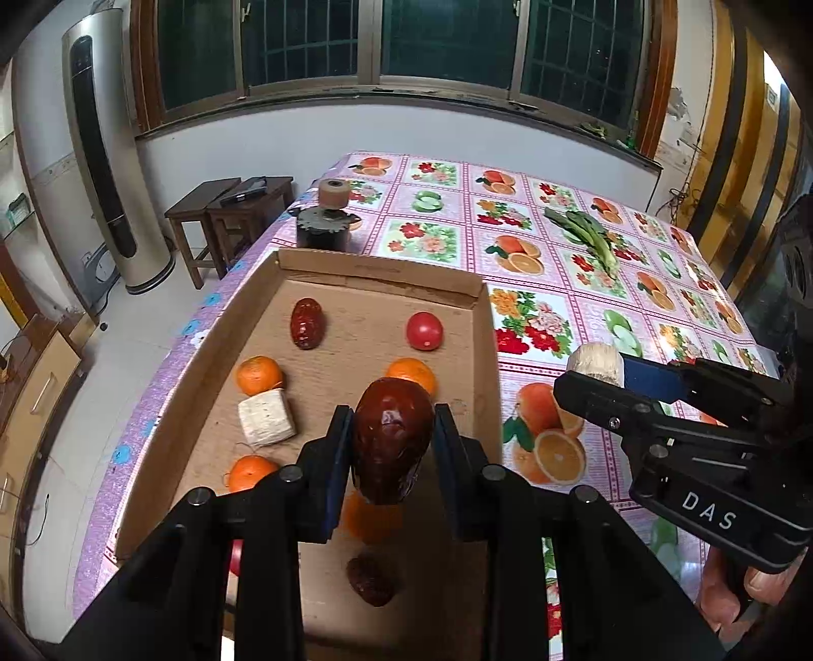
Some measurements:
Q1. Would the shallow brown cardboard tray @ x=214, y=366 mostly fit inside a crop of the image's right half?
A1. No.

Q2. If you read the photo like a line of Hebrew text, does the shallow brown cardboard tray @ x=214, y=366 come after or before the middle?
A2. After.

